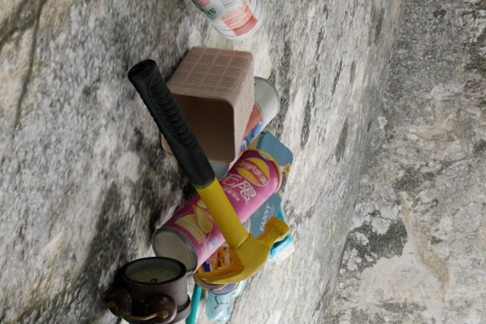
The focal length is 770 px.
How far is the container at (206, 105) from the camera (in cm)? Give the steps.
Edge pixels: (212, 48), (212, 164)
Physical span across the view ≈ 13.5 cm
Span in pixels = 164 - 48 = 116 px
Distance = focal length · physical span / span in pixels = 770 · 13.5 / 116 = 89.6 cm
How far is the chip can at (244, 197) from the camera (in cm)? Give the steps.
Edge pixels: (161, 257), (270, 155)
Physical span across the view ≈ 19.0 cm
Span in pixels = √((270 - 161)² + (257 - 155)²) = 149 px
Distance = focal length · physical span / span in pixels = 770 · 19.0 / 149 = 98.2 cm
